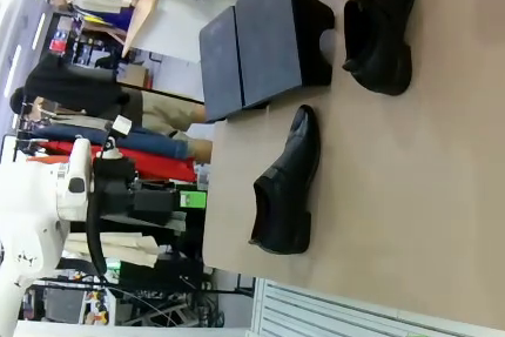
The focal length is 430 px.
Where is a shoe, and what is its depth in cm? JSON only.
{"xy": [283, 216], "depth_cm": 71.6}
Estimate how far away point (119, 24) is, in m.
3.58
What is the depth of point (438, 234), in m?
0.52
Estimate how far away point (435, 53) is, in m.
0.53
